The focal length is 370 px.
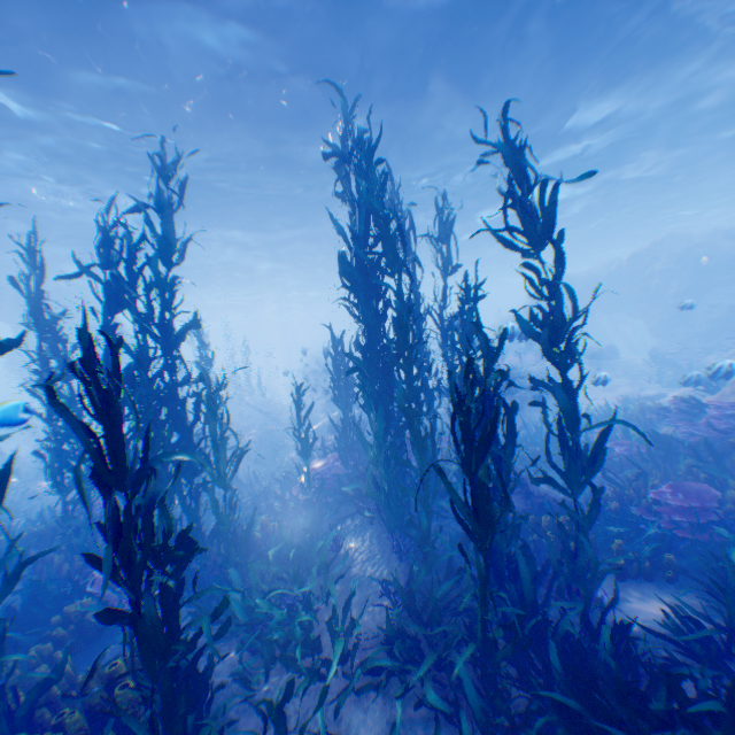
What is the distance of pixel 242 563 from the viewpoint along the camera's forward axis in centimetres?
645

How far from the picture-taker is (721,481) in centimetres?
802

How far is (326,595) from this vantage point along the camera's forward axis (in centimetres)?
556

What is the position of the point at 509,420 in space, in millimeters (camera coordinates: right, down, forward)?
(1880, 708, 4871)

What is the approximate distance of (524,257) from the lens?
4836 millimetres

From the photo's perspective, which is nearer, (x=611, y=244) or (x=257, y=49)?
(x=257, y=49)

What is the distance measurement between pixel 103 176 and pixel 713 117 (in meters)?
26.1

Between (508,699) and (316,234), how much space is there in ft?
82.1

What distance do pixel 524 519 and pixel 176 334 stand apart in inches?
260

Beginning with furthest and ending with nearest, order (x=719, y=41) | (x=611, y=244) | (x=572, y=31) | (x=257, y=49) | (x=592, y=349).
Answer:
(x=611, y=244) → (x=592, y=349) → (x=719, y=41) → (x=572, y=31) → (x=257, y=49)

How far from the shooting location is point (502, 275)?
50812 millimetres

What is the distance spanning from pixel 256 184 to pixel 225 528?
51.3 ft

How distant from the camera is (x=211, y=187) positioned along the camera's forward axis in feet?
55.3

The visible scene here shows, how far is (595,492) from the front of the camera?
4.96m

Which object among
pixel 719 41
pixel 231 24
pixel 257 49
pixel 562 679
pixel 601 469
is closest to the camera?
pixel 562 679

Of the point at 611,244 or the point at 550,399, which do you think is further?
the point at 611,244

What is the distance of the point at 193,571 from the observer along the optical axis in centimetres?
658

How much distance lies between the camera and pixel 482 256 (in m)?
37.9

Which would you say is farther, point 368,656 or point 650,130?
point 650,130

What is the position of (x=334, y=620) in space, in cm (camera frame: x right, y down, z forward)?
(-45, 348, 505)

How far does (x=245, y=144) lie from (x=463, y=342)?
1250 centimetres

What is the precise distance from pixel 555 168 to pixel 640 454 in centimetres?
1644

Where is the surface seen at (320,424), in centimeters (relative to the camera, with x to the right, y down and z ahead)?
(-232, 284, 1833)
